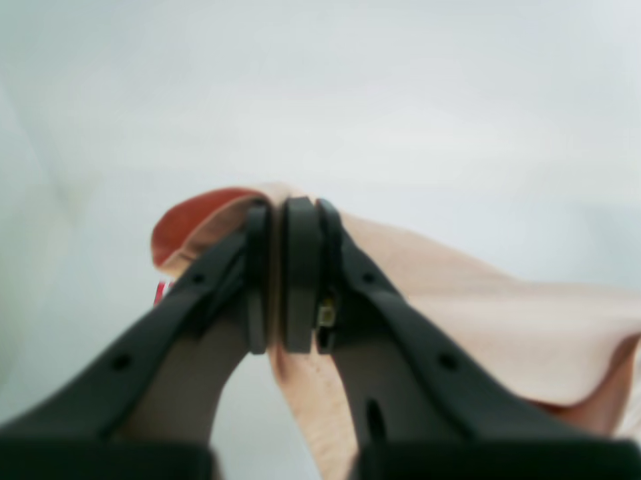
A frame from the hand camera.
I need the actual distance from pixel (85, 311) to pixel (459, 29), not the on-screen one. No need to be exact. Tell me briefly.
Around 66 cm, point to point.
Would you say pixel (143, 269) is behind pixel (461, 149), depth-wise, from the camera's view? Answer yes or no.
no
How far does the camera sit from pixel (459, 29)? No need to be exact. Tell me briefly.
Close to 54 cm.
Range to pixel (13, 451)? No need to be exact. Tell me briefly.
4 cm from the camera.
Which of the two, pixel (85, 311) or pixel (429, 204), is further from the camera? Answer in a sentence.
Pixel (429, 204) is deeper.
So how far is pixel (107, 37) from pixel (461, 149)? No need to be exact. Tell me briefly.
Close to 60 cm.
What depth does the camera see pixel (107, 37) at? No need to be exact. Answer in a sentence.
The camera is 52 cm from pixel (107, 37).
